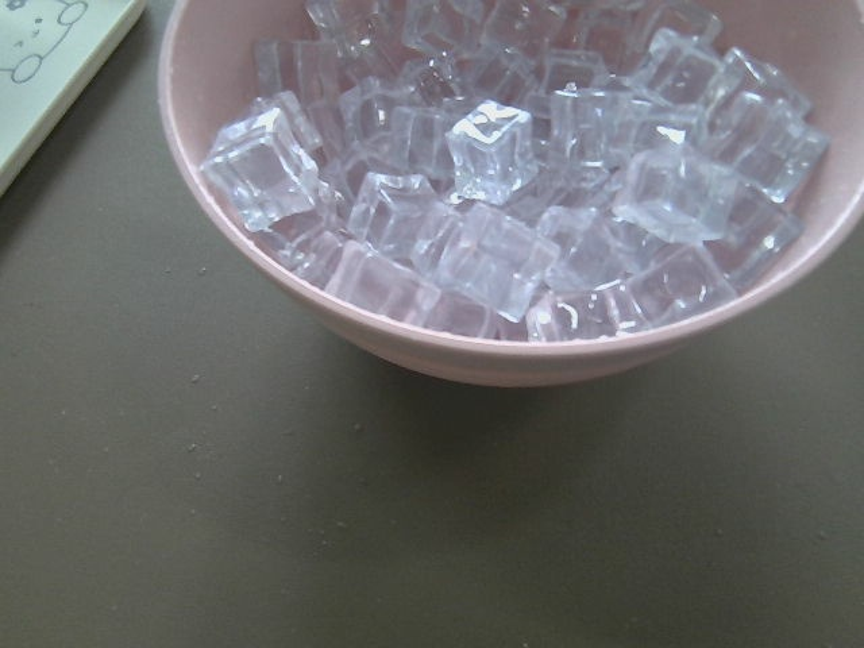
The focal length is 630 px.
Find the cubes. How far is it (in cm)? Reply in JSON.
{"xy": [513, 177], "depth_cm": 20.6}
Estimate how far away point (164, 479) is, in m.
0.22
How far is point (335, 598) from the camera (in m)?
0.20
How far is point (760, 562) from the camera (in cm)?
20.5
